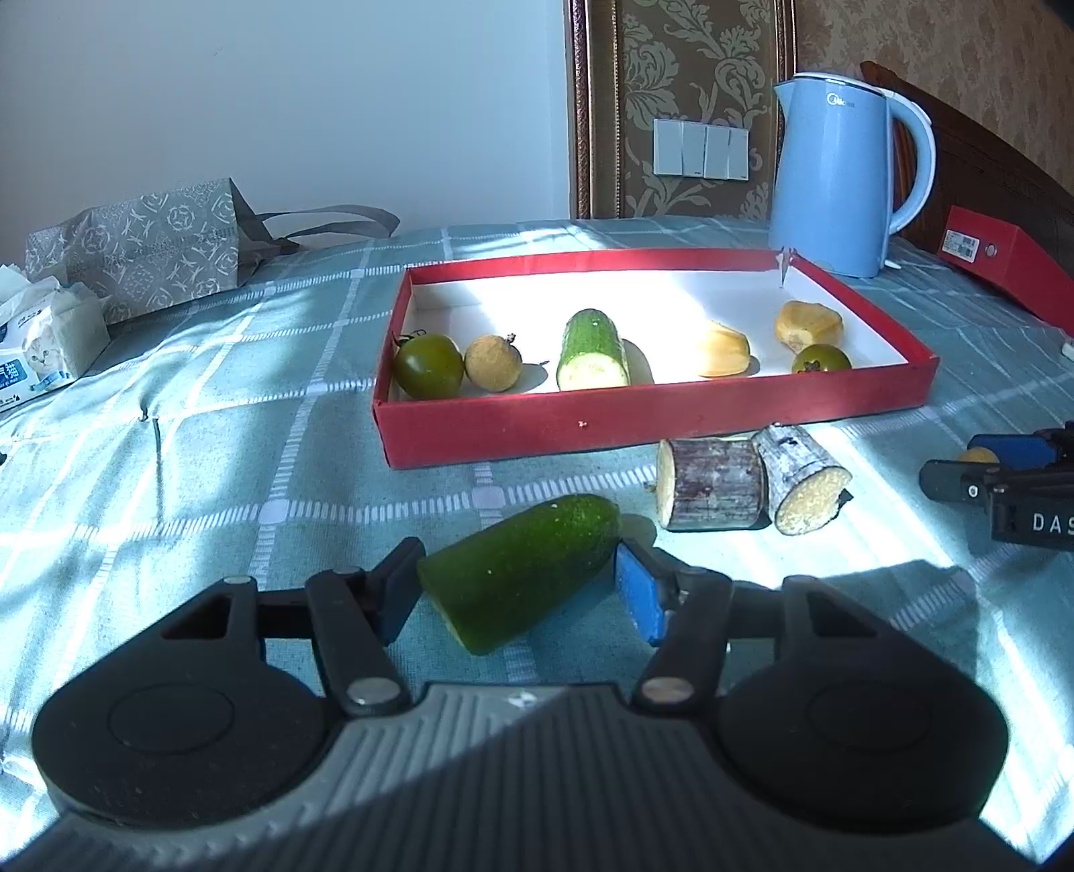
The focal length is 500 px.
Question: Image-space vertical direction of the grey patterned bag at (151, 252) relative to the cucumber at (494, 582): up or down? Answer in JSON.
Answer: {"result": "up"}

Question: Is the cucumber less than 1.4 cm wide? Answer in JSON.
Answer: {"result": false}

Question: To place the cucumber at the green tomato at (818, 358), which direction across the image would it travel, left or right? Answer in JSON.
Answer: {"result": "right"}

Question: Against the small round yellow fruit at (494, 361), is the grey patterned bag at (151, 252) positioned right or left in this shot? Answer in JSON.
Answer: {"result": "left"}

Question: Compared with the small round yellow fruit at (494, 361), is the grey patterned bag at (151, 252) closer to the camera or farther from it? Answer in JSON.
Answer: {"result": "farther"}

Question: Answer up or down. In the frame, which way is the cucumber from the green tomato at (818, 358)? Answer in JSON.
Answer: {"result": "down"}

Question: would the green tomato at (818, 358) travel farther from the camera or closer to it on its way to the grey patterned bag at (151, 252)? Answer in JSON.
Answer: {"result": "farther"}

Question: Is the small round yellow fruit at (494, 361) supposed to come closer to the camera or go farther from the camera to get to the cucumber? Answer in JSON.
Answer: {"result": "closer"}

